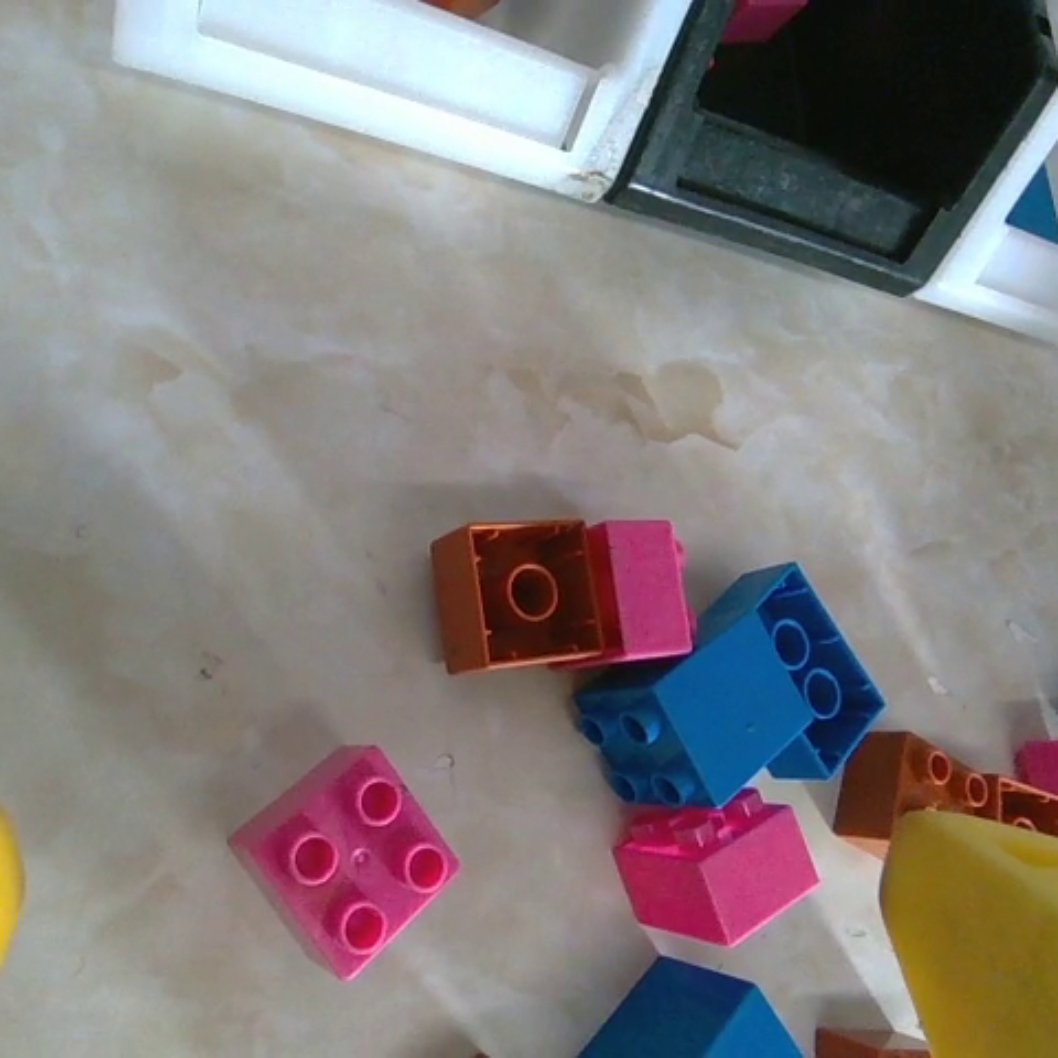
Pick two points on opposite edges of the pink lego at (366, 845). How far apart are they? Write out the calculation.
Real span ≈ 3.2 cm
Edge pixels: (281, 914), (417, 805)
Apparent span = √((417 − 281)² + (914 − 805)²) = 174 px
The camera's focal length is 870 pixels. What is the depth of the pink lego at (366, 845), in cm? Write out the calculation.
Depth = focal length × real span / apparent span = 870 × 3.2 / 174 = 16.0 cm
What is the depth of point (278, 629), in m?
0.19
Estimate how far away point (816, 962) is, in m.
0.23
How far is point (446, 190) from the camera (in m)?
0.24
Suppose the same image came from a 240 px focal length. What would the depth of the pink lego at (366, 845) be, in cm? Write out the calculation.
Depth = focal length × real span / apparent span = 240 × 3.2 / 174 = 4.4 cm
